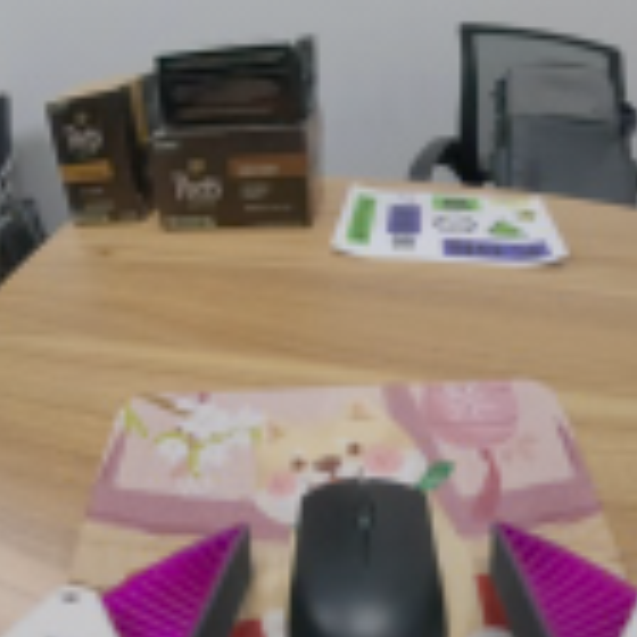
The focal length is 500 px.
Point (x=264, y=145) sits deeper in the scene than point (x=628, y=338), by 10.7 cm.
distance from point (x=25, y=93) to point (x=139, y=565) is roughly 221.4 cm
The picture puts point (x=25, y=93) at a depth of 170.2 cm.
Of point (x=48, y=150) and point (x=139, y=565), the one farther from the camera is point (x=48, y=150).
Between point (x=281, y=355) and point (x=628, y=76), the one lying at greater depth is point (x=628, y=76).
